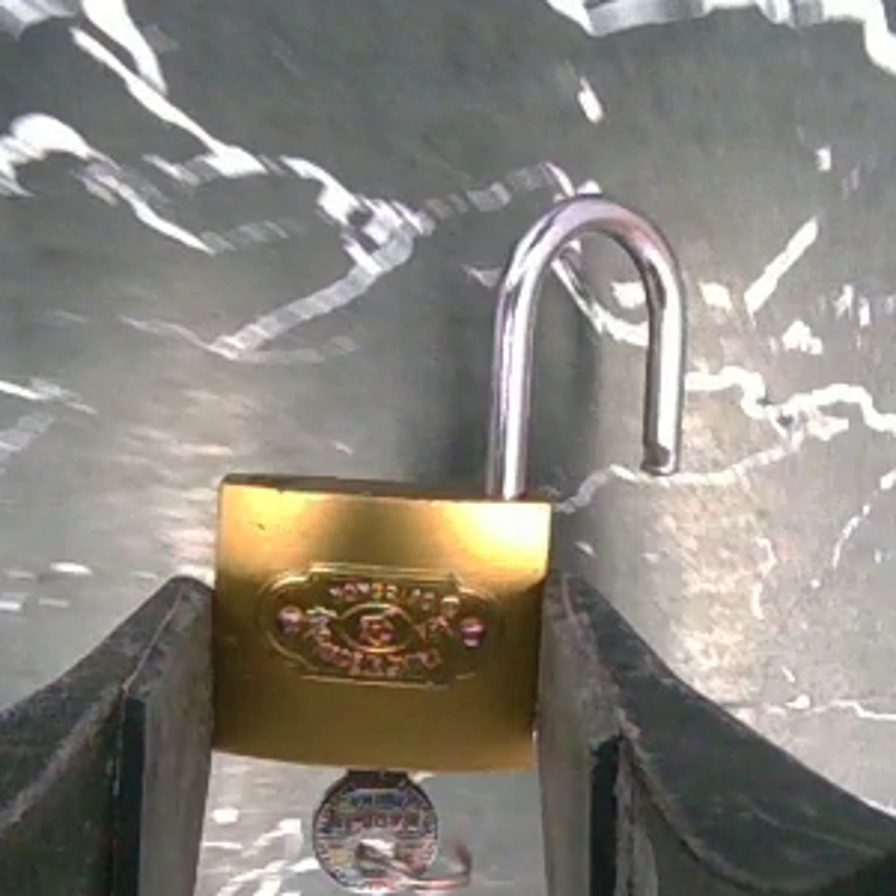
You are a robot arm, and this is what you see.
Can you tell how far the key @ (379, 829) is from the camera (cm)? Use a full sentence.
The estimated depth of the key @ (379, 829) from the camera is 15 cm.
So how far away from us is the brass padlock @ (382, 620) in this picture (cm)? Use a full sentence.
The distance between the lens and the brass padlock @ (382, 620) is 14 cm.
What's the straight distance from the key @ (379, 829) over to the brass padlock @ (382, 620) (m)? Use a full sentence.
The segment joining the key @ (379, 829) and the brass padlock @ (382, 620) has a length of 0.03 m.
